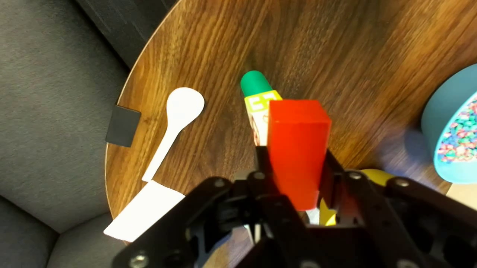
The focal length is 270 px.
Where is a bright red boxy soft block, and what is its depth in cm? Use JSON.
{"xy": [300, 145], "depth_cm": 14.4}
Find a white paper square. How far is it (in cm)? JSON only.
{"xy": [144, 211], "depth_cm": 38.3}
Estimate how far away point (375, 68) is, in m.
0.319
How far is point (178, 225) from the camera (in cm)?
9.3
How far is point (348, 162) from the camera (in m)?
0.401
